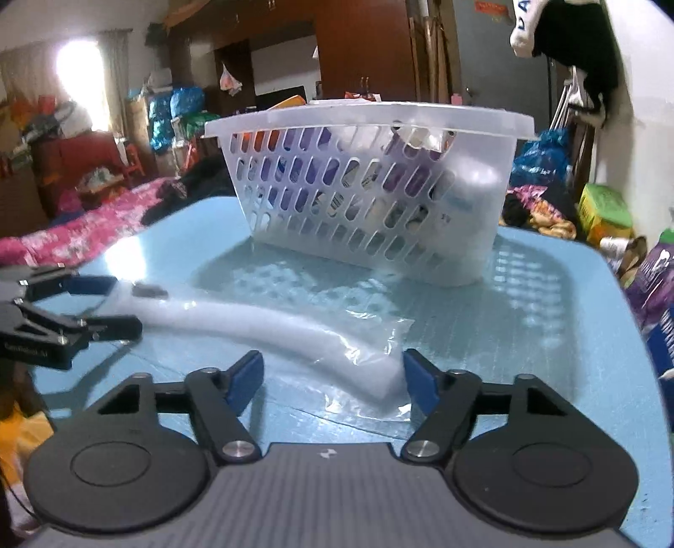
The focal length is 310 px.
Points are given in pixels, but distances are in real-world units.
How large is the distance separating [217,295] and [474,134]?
0.699ft

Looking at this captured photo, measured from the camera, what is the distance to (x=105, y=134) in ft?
7.66

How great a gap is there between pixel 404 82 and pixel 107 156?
2.83 meters

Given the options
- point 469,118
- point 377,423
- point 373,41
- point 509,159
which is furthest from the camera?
point 373,41

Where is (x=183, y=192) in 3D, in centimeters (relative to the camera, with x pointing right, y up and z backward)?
(-68.0, 40.6, -126.9)

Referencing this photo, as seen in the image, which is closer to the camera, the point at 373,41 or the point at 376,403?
the point at 376,403

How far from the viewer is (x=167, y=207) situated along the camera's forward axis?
1219 millimetres

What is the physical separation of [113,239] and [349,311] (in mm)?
1238

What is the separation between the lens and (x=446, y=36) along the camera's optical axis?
6.293 ft

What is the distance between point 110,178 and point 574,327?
10.745 feet

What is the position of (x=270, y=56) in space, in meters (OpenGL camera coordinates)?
(-0.677, 2.419, -2.687)

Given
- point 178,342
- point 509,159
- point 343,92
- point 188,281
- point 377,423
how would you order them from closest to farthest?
1. point 377,423
2. point 509,159
3. point 178,342
4. point 188,281
5. point 343,92

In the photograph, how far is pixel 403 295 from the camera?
0.22m

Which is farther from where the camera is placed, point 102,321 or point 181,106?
point 181,106

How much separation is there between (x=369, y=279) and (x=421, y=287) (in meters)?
0.04

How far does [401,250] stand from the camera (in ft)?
0.76

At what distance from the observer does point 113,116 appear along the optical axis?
2557 mm

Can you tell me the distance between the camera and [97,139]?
2216 millimetres

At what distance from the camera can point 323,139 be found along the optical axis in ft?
0.68

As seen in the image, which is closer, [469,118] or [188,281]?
[469,118]

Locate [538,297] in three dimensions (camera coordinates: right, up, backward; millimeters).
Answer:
(157, -12, -204)

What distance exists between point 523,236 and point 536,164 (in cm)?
127.1

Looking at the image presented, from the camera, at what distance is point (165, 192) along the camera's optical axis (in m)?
1.55
